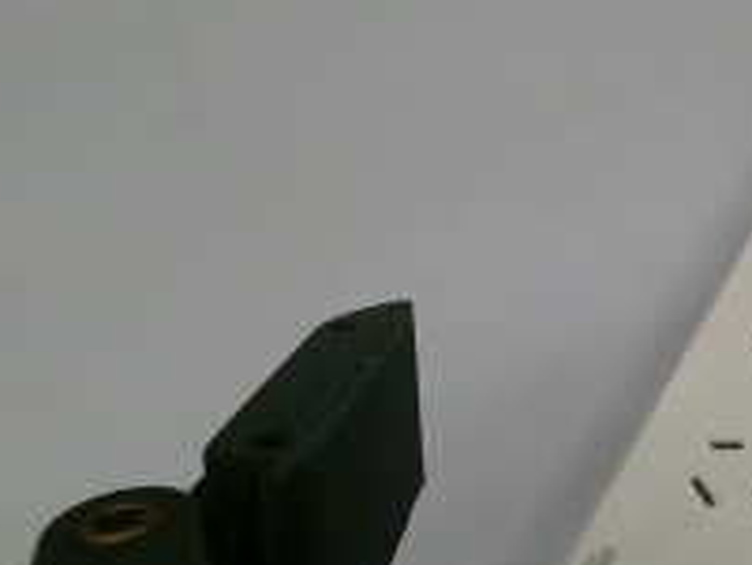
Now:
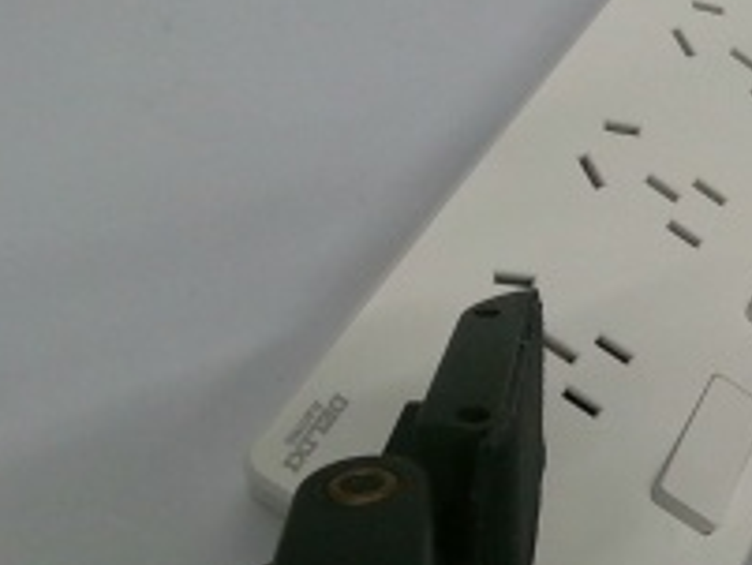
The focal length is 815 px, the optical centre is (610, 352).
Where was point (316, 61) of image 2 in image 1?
[543, 295]
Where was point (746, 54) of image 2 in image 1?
out of view
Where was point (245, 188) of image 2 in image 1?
[504, 398]
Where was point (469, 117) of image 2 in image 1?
[662, 320]
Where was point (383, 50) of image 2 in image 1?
[590, 279]
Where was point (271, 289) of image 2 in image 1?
[532, 474]
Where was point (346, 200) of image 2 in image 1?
[578, 397]
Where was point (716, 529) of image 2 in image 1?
out of view
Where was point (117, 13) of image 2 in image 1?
[403, 282]
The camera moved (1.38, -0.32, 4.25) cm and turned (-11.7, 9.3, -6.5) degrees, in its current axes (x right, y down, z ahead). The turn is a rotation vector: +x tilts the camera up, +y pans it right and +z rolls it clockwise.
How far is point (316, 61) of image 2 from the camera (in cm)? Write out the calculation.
Match in image 1: (543, 295)
Lens distortion: small
Corrected for the turn = (543, 295) rotated by (11.7, -9.3, 6.5) degrees = (419, 103)
Shift in x = 419 − 316 = 103 px
Pixels from centre = 419 − 610 = -191 px
Depth = (focal length × move right − pixels from centre × move ahead) ÷ shift = (815 × 1.38 − (-191) × 4.25) ÷ 103 = (1124.7 − (-811.75)) ÷ 103 = 1936.45 ÷ 103 = 18.8 cm
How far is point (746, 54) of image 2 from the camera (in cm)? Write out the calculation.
Match in image 1: out of view, so can't triangulate
Estimated depth ≈ 19.0 cm
